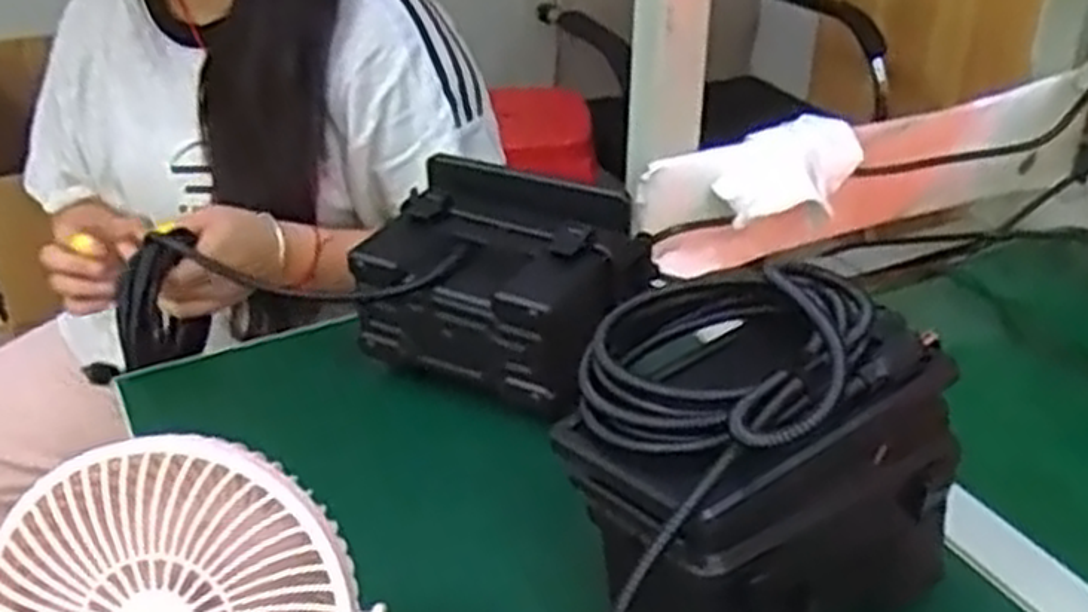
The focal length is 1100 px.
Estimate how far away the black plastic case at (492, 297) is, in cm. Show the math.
Edges: (350, 252), (593, 336)
Physical span: about 18.3 cm
Span in the image = sqrt((593 - 350)^2 + (336 - 252)^2) = 257 px
Distance from the camera = focal length * physical span / span in the image = 1100 * 18.3 / 257 = 78.3 cm
